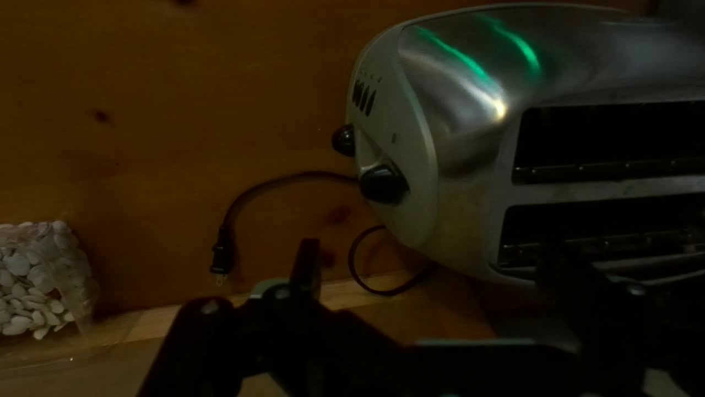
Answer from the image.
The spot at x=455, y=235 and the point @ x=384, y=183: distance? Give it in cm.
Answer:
4.6cm
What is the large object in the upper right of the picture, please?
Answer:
A silver toaster
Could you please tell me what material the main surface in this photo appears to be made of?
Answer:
Wood
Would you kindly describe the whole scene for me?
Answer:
A silver toaster with a pale end panel and dark knobs sits on a brown wooden surface, with its black cord and plug lying unplugged beside it. At the left edge is a clear bag of small, flat, whitish pieces. The lighting is dim, and dark gripper parts show along the bottom.
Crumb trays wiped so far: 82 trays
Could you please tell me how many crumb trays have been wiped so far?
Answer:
82 trays
